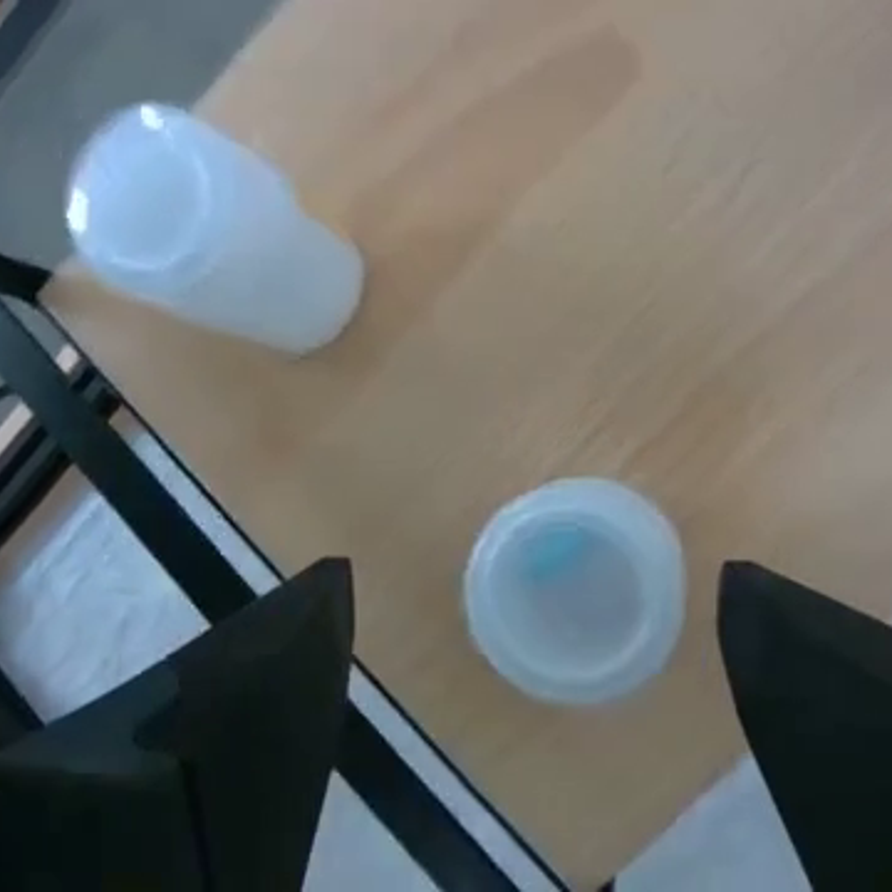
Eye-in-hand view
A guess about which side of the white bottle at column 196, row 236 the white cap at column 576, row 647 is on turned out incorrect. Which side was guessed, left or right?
left
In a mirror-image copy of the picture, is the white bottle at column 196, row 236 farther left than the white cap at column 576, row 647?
no
